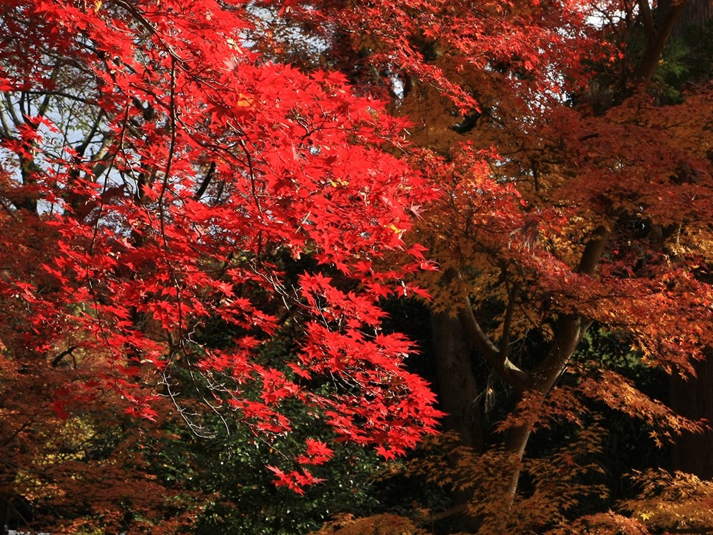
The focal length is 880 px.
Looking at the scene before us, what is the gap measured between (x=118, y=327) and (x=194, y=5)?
2499mm

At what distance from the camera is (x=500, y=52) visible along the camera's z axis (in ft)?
25.1

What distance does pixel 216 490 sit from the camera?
25.4ft

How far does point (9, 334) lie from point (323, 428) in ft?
9.54

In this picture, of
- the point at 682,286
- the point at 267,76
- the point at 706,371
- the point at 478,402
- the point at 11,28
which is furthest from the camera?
the point at 478,402

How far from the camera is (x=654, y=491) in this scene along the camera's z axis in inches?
384

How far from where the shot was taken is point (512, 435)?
24.8 ft

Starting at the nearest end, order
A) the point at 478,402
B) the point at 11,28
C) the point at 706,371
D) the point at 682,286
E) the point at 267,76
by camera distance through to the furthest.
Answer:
the point at 267,76, the point at 11,28, the point at 682,286, the point at 706,371, the point at 478,402

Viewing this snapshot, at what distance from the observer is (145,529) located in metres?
7.35

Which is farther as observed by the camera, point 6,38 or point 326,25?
point 326,25

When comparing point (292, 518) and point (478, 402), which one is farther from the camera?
point (478, 402)

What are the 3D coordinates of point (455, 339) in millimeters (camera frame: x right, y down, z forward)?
(1142, 830, 10128)

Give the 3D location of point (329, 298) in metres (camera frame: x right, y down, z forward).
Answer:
(-0.14, 0.16, 4.43)

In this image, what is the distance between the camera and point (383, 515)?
682cm

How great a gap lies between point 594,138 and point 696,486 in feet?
8.87

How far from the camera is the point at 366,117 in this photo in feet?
13.0

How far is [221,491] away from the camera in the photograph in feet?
25.2

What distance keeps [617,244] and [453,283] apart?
1.93 metres

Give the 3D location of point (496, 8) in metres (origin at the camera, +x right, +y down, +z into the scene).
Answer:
(1.29, -2.38, 8.10)

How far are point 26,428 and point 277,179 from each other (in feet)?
16.2

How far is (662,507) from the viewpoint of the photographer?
614 cm

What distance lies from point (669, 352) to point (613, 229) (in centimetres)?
206
